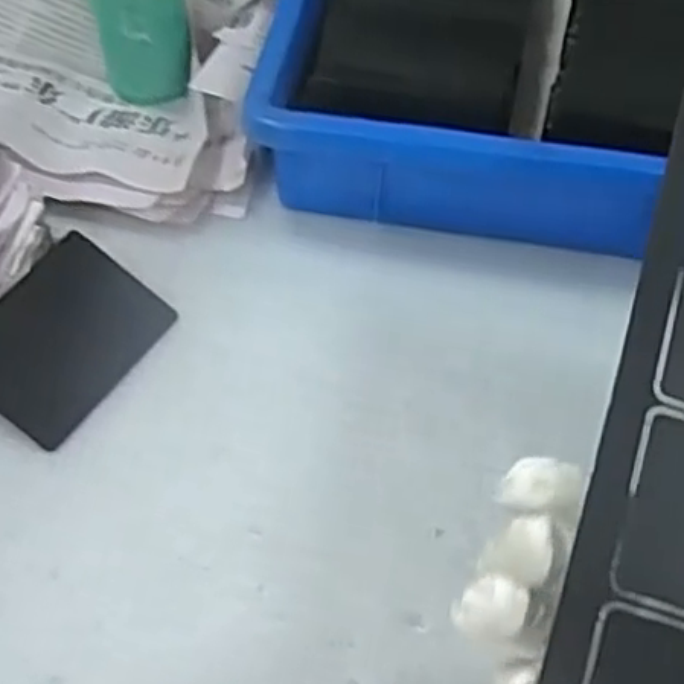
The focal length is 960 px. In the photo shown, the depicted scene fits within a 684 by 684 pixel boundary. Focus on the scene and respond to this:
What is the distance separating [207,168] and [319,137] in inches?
2.38

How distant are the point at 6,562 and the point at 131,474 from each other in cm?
5.7

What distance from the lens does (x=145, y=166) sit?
0.453 meters

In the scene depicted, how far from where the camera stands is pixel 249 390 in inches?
15.54

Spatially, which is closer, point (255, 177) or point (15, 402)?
point (15, 402)

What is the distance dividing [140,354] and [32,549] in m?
0.095

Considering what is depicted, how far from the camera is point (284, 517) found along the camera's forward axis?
364mm

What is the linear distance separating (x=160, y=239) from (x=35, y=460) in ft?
0.391

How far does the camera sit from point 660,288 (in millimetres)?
295

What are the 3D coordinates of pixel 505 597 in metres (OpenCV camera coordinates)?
(0.044, 0.069, 0.255)

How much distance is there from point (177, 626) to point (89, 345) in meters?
0.126

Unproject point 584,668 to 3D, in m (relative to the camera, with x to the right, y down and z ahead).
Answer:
(0.064, 0.087, 0.249)

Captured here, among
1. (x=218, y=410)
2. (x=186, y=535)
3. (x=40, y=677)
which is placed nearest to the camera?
(x=40, y=677)

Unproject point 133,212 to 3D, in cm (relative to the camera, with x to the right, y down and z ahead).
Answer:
(-9.4, -5.8, 43.6)

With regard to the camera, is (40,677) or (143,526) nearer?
(40,677)

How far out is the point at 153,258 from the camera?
0.425 meters

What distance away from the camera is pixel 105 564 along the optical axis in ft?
1.124

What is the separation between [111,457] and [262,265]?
0.114 metres

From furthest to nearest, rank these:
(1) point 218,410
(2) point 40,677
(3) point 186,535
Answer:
(1) point 218,410, (3) point 186,535, (2) point 40,677

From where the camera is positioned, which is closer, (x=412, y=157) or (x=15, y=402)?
(x=15, y=402)

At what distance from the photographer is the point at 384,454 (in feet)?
1.254

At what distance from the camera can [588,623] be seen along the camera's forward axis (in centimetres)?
25.2

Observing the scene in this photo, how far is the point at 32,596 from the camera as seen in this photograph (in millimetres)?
333
